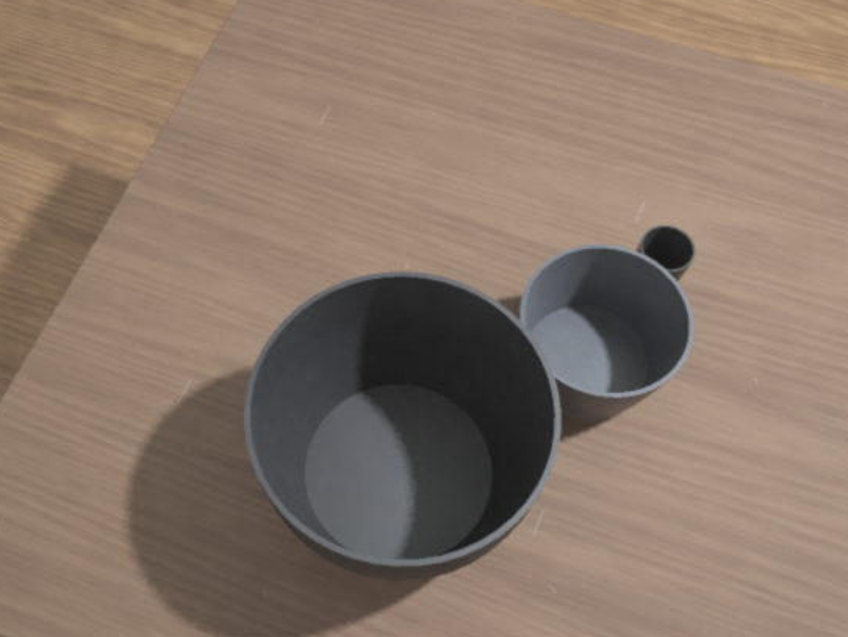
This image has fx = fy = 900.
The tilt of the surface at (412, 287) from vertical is 1 degree.
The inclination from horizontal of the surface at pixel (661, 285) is 83 degrees.
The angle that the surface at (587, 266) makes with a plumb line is 8 degrees.
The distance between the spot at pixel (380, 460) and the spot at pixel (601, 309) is 27.9 cm.
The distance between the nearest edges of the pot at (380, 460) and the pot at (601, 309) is 2.2 cm.
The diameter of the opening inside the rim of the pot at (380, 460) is 24.1 cm.
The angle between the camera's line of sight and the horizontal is 62 degrees.
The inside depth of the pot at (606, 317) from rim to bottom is 8.9 cm.
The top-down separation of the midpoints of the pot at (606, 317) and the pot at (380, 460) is 22.2 cm.
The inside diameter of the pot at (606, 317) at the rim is 14.8 cm.
